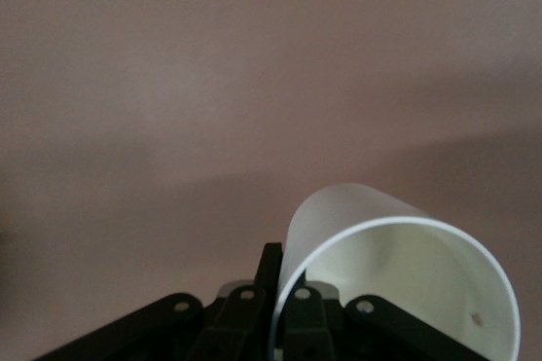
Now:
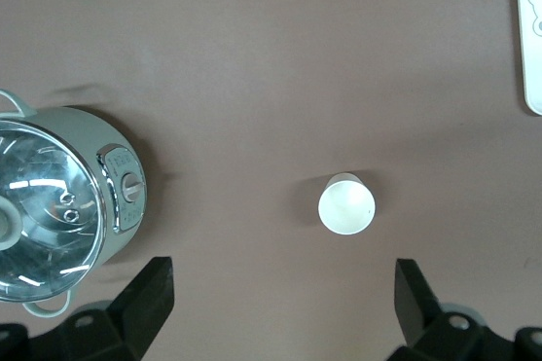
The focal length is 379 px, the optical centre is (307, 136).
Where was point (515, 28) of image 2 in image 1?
out of view
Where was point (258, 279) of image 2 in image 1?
out of view
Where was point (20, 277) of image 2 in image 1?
out of view
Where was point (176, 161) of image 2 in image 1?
[1, 216]
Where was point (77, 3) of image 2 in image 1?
out of view
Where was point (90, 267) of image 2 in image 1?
out of view
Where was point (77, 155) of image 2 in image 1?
out of view
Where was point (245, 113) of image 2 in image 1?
[105, 140]
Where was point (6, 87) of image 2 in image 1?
out of view
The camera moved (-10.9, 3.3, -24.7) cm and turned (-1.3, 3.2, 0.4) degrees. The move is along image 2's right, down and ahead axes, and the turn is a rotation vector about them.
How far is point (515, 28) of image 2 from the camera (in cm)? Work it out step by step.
Match in image 1: out of view, so can't triangulate
Estimated depth ≈ 55.2 cm
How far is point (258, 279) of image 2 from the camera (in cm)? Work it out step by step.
Match in image 1: out of view, so can't triangulate
Estimated depth ≈ 62.2 cm
